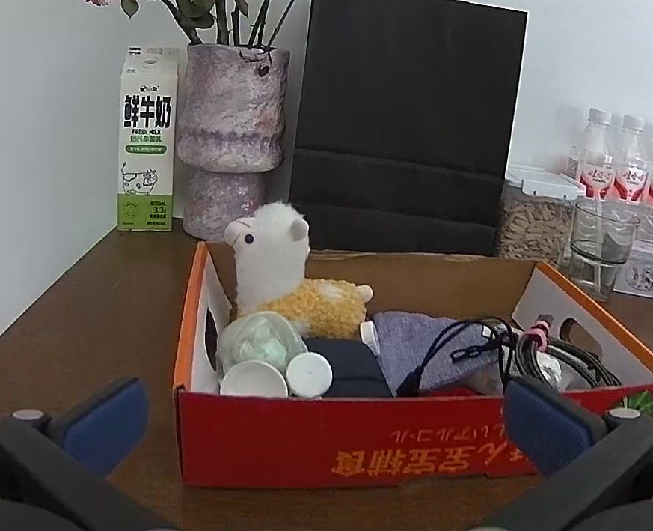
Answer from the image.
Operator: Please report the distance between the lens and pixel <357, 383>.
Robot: Approximately 37.7 centimetres
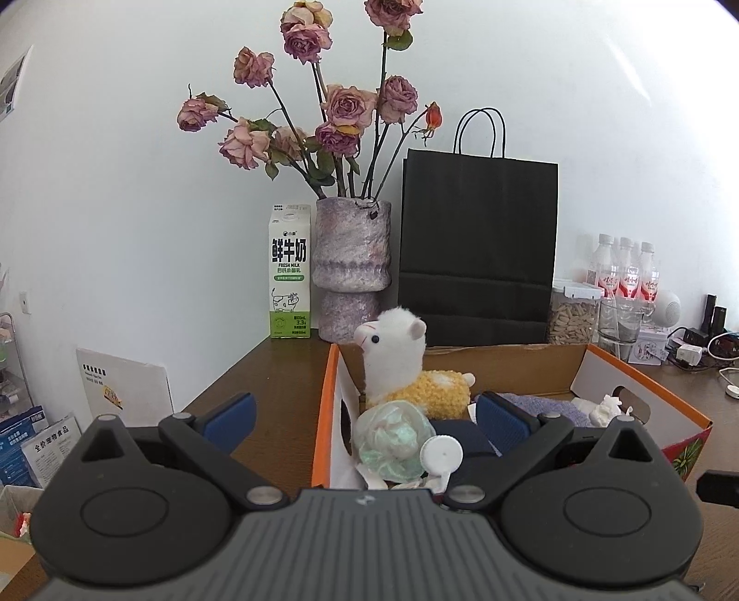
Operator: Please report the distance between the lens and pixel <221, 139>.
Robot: Approximately 62.5 centimetres
